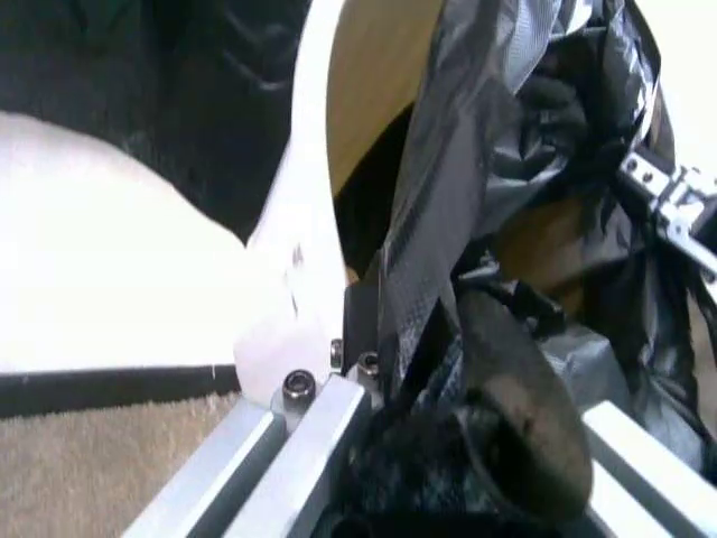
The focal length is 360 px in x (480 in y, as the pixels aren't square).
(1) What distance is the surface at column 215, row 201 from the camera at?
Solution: Depth: 40.4 centimetres.
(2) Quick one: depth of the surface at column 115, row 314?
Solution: Depth: 45.2 centimetres.
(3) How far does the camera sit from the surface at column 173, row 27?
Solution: I'd estimate 31.5 centimetres.
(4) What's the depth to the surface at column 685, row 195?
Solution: About 22.6 centimetres.
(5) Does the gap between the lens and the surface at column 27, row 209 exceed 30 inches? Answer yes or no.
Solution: No
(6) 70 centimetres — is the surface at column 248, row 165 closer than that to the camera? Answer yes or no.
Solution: Yes
